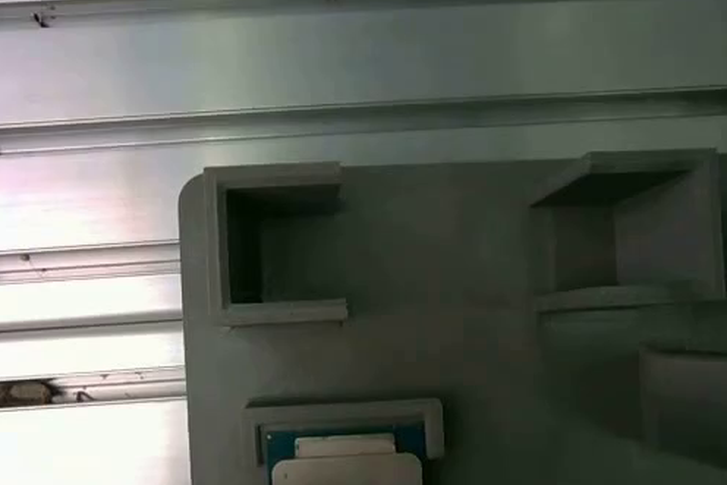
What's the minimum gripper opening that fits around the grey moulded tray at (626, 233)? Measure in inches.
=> ~2.0 in.
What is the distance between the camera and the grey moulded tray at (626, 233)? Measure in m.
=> ~0.174 m.
